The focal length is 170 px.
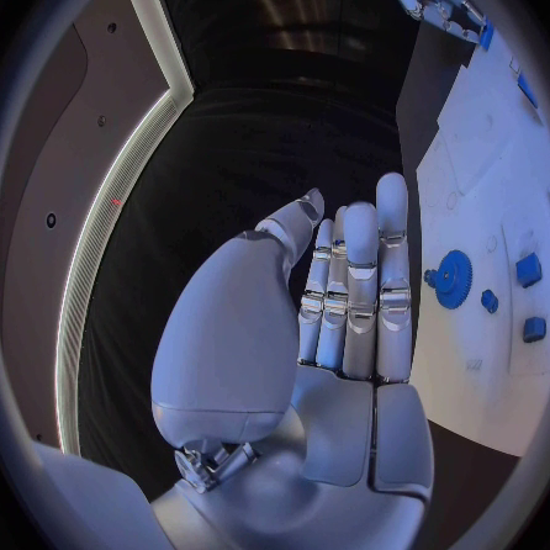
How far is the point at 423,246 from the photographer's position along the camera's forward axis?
0.217 metres

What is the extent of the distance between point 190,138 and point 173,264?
891mm

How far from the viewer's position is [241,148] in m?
0.868

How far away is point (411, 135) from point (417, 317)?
14.65 inches

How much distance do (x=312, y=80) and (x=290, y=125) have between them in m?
0.594

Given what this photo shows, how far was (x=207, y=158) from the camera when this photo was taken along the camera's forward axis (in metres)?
0.915

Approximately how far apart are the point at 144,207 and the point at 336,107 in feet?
4.688

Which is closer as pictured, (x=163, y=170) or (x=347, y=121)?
(x=347, y=121)

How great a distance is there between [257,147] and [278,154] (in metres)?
0.149

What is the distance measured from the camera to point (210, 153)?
926mm

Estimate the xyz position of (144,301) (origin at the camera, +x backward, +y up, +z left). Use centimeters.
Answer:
(-74.6, -12.0, 70.5)

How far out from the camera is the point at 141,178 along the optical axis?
1109 mm

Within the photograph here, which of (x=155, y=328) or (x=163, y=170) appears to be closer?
(x=155, y=328)

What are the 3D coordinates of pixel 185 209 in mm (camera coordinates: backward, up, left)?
(-831, 291, 503)

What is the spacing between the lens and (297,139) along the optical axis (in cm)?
79.6

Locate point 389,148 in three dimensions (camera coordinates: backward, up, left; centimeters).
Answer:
(-67.6, 55.4, -62.2)

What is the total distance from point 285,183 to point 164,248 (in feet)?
2.276

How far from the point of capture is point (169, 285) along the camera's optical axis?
730 millimetres

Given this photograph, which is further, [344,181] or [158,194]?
[158,194]

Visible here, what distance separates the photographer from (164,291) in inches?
28.74

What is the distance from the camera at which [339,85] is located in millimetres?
902
